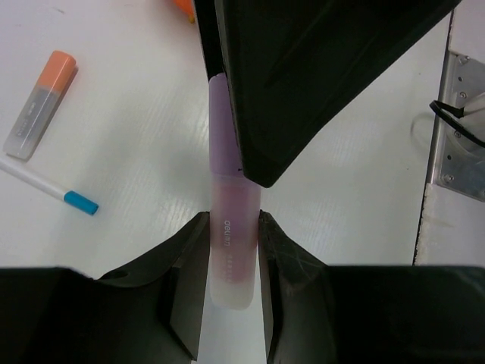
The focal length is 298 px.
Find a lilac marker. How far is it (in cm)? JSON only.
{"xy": [227, 163], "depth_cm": 12.4}
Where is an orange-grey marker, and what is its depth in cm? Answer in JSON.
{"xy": [40, 104], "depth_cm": 29.7}
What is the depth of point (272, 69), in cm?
8.4
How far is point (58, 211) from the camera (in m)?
0.291
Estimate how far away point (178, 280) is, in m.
0.077
